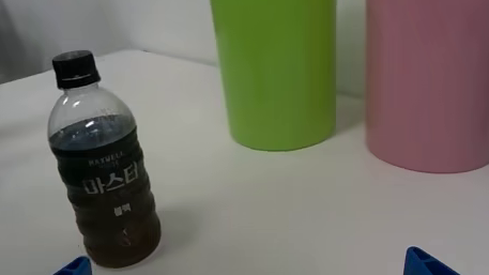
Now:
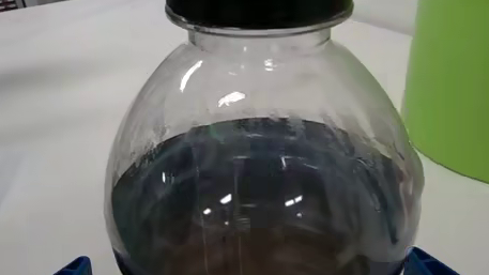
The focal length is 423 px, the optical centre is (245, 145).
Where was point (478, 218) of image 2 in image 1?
[250, 166]
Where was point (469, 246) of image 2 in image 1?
[239, 177]
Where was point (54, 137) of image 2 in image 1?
[23, 162]
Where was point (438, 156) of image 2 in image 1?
[240, 141]
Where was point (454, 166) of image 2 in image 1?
[247, 145]
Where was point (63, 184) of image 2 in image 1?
[31, 182]
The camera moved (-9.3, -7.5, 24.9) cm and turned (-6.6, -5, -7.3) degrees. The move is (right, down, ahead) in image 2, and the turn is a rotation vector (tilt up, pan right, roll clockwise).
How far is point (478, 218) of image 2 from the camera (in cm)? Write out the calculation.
In image 1: (250, 166)
Lens distortion: small
Corrected for the turn = (250, 166) rotated by (6.6, 5, 7.3) degrees = (287, 120)
Parallax in x = 287 − 478 = -191 px
Pixels from centre = 287 − 245 = 42 px
Depth = (focal length × move right − pixels from centre × move ahead) / parallax = (423 × (-9.3) − 42 × 24.9) / (-191) = (-3933.9 − 1045.8) / (-191) = -4979.7 / (-191) = 26.1 cm
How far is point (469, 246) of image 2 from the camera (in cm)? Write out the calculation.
In image 1: (239, 177)
Lens distortion: small
Corrected for the turn = (239, 177) rotated by (6.6, 5, 7.3) degrees = (275, 130)
Parallax in x = 275 − 469 = -194 px
Pixels from centre = 275 − 245 = 30 px
Depth = (focal length × move right − pixels from centre × move ahead) / parallax = (423 × (-9.3) − 30 × 24.9) / (-194) = (-3933.9 − 747) / (-194) = -4680.9 / (-194) = 24.1 cm
